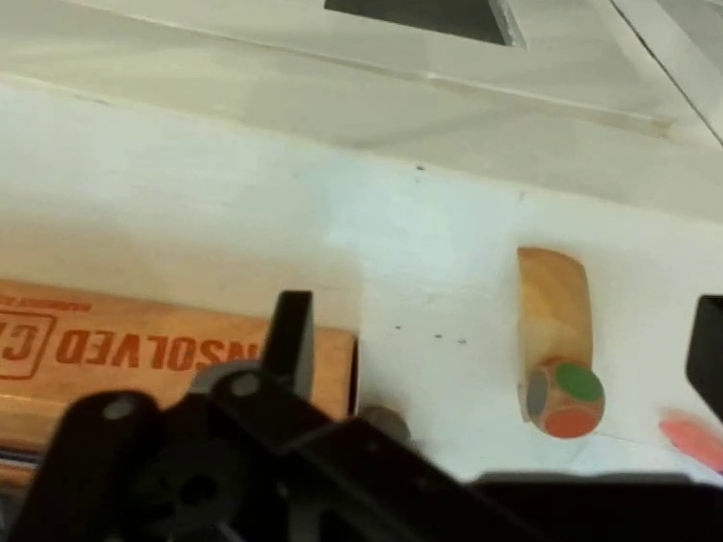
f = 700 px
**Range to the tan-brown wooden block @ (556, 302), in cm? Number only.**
23.3

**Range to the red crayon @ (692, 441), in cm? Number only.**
29.0

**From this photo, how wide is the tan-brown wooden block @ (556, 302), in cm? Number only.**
2.4

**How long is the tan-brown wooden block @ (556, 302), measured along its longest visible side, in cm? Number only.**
6.2

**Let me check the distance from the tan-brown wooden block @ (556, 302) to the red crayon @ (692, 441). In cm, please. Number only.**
11.1

